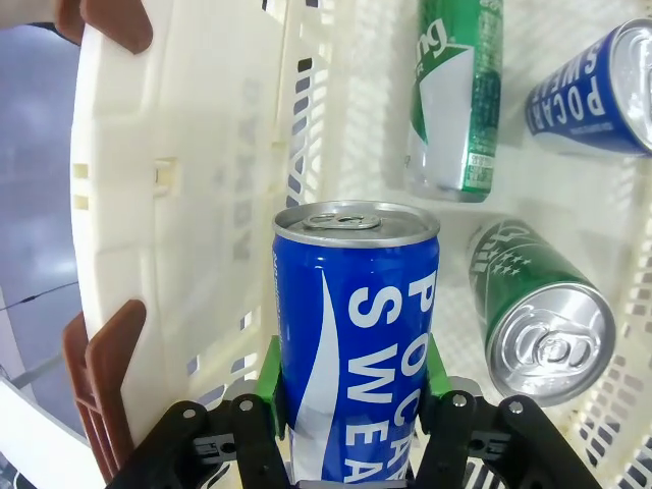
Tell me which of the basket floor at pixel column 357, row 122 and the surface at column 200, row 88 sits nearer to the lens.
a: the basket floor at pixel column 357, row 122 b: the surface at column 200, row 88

b

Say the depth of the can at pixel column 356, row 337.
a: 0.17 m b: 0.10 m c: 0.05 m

b

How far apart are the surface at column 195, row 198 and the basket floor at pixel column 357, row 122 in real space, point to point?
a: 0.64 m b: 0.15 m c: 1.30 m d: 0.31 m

b

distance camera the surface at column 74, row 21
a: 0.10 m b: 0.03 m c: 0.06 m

c

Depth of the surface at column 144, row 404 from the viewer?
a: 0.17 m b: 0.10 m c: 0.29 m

b

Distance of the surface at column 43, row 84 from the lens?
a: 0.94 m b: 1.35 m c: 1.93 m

b

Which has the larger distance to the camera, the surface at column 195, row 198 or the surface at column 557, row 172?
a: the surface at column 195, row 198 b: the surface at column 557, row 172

b

